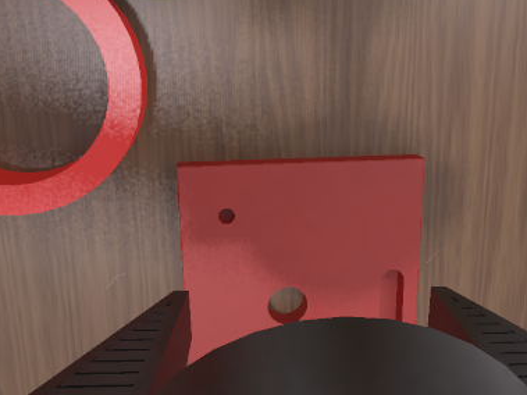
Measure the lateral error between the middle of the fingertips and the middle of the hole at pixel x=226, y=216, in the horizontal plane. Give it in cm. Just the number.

1.9

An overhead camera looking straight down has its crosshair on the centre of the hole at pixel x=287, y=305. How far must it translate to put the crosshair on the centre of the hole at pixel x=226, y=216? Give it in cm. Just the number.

5.2

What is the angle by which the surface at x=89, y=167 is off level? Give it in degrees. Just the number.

0

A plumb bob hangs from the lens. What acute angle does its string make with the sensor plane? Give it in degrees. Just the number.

74

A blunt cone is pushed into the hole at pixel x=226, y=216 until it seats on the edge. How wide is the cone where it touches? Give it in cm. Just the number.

0.7

